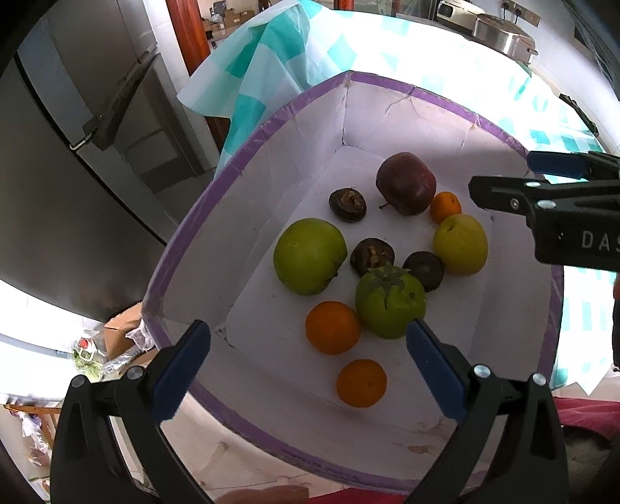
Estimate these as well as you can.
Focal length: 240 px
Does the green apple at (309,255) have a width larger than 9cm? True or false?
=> false
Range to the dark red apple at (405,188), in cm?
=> Roughly 22.1cm.
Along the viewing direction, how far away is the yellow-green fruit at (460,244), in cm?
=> Roughly 19.4cm from the viewpoint.
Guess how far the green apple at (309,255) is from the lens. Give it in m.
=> I'd say 0.187m.
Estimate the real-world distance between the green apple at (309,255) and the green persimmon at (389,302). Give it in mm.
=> Best guess: 72mm.
